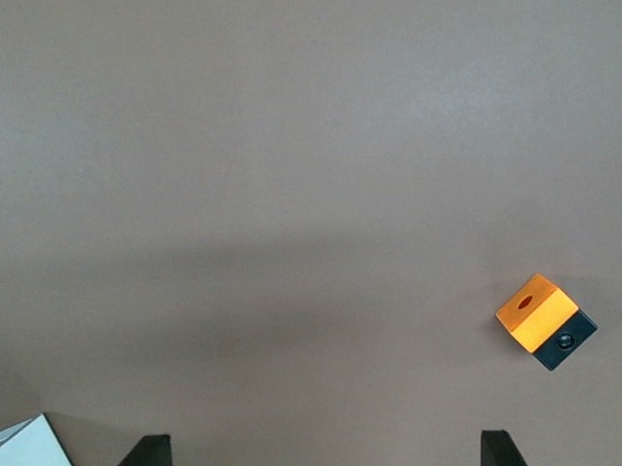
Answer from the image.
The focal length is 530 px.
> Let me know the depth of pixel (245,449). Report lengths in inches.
Looks like 26.8 in.
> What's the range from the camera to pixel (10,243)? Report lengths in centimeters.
67.2 cm from the camera.
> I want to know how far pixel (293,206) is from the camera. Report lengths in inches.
Its depth is about 24.7 in.
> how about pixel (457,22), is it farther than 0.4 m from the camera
Yep.
